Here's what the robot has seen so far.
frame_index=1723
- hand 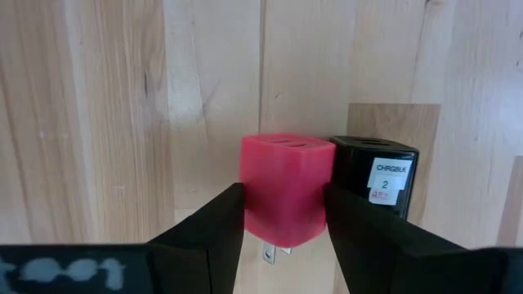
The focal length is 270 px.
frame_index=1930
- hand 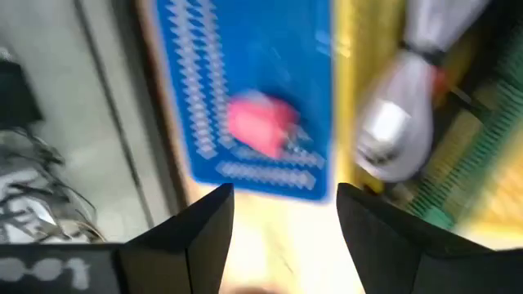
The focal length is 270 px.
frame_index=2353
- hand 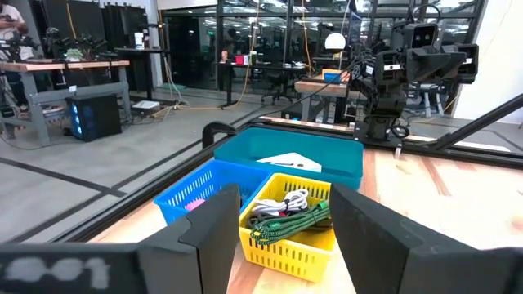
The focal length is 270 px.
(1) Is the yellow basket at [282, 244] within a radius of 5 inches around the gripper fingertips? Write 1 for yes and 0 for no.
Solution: 0
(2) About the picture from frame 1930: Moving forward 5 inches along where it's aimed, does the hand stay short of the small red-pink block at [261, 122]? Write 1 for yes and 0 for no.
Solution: 0
